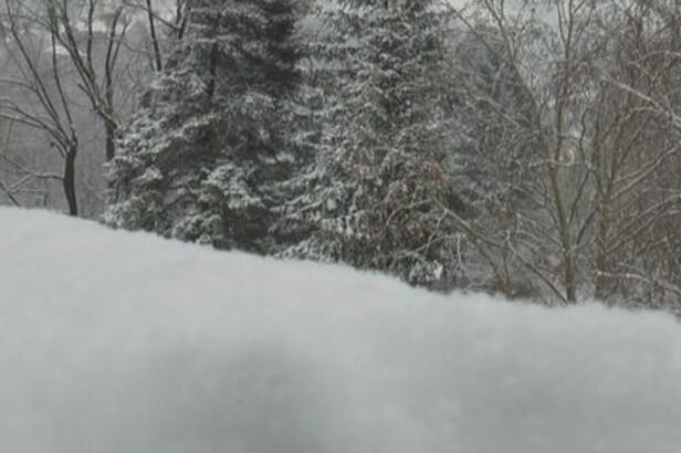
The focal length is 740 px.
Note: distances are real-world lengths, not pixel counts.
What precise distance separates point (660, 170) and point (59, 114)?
574 inches

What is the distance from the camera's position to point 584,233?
1115 centimetres

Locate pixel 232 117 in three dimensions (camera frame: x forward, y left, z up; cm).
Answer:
(1465, 210, 215)

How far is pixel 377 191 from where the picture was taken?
40.6ft

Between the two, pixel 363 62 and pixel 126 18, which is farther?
pixel 126 18

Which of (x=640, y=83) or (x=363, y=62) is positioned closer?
(x=640, y=83)

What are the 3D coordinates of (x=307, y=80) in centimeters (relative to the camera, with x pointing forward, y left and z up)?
(1563, 68, 310)

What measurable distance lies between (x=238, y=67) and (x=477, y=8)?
6104mm

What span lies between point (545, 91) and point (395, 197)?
2.66 metres

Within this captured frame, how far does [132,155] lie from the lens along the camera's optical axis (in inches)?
583

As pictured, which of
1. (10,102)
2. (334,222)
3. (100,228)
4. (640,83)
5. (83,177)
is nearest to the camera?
(100,228)

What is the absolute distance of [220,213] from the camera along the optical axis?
14.4 meters

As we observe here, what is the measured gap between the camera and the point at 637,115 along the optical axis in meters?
9.18

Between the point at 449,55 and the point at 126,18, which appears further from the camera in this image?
the point at 126,18

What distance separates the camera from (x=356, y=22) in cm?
1464

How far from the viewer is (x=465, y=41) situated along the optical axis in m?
11.0

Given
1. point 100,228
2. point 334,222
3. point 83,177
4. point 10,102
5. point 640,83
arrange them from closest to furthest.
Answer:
1. point 100,228
2. point 640,83
3. point 334,222
4. point 10,102
5. point 83,177

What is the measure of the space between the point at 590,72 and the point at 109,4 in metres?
11.7

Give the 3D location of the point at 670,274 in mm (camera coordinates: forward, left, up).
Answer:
(7897, -3613, -529)

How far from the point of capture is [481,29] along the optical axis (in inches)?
411

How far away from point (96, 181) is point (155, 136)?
1751 centimetres

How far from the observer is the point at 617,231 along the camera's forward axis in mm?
10102

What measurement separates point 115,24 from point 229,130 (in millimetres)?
4692
